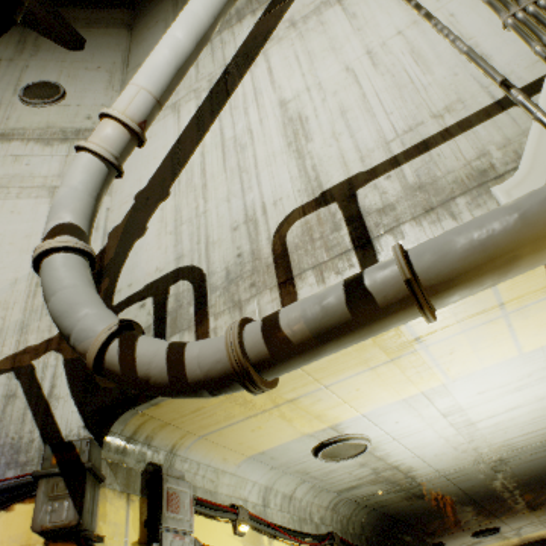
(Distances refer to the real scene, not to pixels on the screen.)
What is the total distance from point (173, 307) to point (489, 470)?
7197 millimetres

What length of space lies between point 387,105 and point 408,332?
8.32 feet

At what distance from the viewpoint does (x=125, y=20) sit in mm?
11856

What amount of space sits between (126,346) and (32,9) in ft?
29.2

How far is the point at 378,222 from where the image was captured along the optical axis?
458cm

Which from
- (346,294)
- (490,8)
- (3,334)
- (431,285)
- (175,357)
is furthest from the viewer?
(3,334)

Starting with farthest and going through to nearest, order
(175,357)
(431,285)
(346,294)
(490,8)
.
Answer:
(490,8) > (175,357) > (346,294) > (431,285)

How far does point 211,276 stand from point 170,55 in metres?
3.04

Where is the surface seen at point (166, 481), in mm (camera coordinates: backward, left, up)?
(-5492, 1189, -2334)

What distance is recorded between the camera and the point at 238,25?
28.1ft

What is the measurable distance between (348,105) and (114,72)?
6512mm

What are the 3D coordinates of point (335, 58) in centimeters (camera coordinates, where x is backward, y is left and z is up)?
(-641, -84, 285)

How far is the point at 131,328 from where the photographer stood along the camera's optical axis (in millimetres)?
4698

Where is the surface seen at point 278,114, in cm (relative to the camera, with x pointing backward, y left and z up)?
(-644, -8, 211)

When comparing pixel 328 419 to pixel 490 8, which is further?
pixel 328 419

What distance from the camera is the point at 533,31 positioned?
15.1ft

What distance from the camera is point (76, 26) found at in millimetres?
11455

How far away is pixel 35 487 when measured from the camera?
15.7 ft

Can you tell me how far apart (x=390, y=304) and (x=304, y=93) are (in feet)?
12.8

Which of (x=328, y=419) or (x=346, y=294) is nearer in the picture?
(x=346, y=294)

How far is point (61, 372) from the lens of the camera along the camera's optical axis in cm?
571

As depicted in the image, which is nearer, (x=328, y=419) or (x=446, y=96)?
(x=446, y=96)

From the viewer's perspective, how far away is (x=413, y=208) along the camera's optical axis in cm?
445
